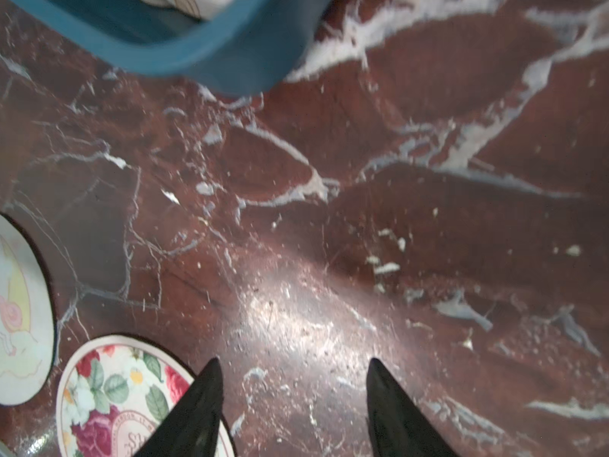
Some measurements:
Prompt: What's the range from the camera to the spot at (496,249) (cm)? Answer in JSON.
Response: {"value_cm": 12.6}

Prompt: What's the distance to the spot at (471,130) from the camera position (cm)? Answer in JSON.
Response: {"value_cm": 12.2}

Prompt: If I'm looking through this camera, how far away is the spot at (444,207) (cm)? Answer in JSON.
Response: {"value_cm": 12.9}

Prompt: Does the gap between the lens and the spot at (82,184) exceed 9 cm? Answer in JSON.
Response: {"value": true}

